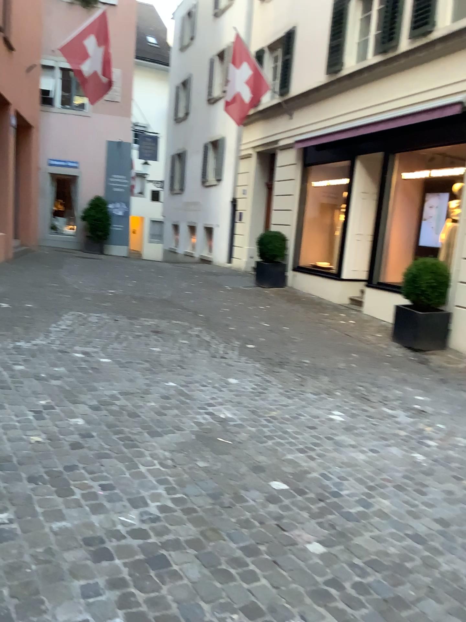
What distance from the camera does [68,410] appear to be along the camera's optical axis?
3381mm

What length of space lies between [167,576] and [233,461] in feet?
3.76

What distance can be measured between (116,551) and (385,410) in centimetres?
326

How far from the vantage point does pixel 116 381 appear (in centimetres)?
420

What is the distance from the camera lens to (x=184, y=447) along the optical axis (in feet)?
10.3

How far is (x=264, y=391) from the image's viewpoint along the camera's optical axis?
4.63 metres

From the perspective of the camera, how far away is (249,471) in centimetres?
297

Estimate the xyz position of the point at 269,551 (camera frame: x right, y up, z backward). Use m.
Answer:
(0.16, -1.06, -2.22)

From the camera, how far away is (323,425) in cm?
402

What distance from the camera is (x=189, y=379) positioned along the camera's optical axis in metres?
4.62

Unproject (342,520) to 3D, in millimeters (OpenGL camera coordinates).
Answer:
(557, -1090, -2605)

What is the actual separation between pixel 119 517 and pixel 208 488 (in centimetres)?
56

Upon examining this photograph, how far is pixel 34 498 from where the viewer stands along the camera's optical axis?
90.0 inches

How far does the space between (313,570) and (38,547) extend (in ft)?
3.61

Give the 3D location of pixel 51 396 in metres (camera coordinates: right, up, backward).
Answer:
(-1.26, -0.64, -3.59)

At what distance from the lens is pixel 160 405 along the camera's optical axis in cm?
380

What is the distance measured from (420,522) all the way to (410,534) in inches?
7.1
